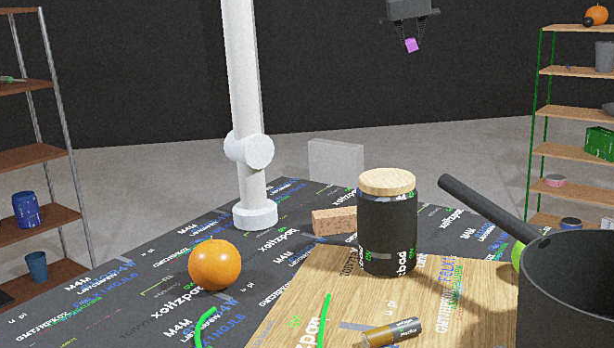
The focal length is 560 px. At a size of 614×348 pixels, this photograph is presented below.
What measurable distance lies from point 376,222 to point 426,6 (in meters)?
0.523

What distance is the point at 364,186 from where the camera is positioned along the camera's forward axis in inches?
30.15

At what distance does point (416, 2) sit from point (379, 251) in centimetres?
54.4

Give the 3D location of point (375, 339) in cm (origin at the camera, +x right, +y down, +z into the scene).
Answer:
(7.8, 18.8, 63.7)

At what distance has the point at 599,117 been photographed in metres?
2.132

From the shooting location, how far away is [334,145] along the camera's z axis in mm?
2569

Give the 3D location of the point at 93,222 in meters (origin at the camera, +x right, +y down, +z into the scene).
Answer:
(-1.034, 0.234, 2.751)

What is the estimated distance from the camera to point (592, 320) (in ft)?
1.606

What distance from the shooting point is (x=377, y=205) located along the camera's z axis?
75.6 cm

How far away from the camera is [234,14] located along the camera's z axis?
2.832 feet

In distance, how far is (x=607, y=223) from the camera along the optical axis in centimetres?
226.1

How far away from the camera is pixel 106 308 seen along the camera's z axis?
76.6 cm

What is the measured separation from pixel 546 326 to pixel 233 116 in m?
0.579

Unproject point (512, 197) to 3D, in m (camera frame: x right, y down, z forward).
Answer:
(1.010, 0.114, 2.738)

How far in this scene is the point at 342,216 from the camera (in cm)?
93.0
